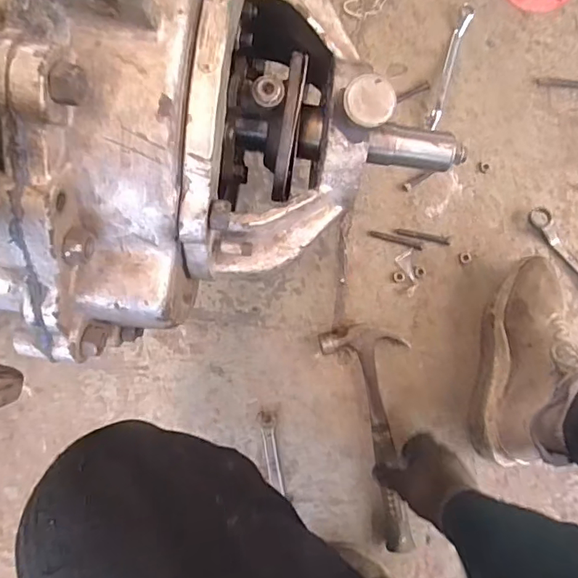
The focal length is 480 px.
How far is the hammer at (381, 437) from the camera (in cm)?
70.1
